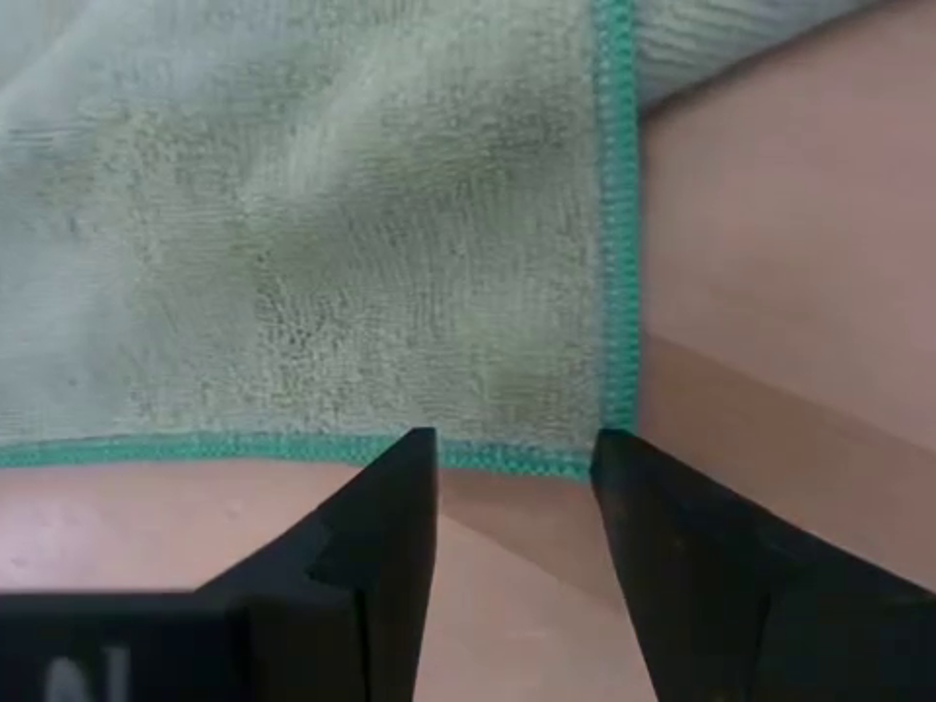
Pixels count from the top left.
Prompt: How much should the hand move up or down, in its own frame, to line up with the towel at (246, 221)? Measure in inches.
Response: up by 1.4 inches

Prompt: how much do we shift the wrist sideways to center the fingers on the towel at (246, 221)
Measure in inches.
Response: left by 2.2 inches

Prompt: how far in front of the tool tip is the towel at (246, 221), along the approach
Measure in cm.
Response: 3.1 centimetres

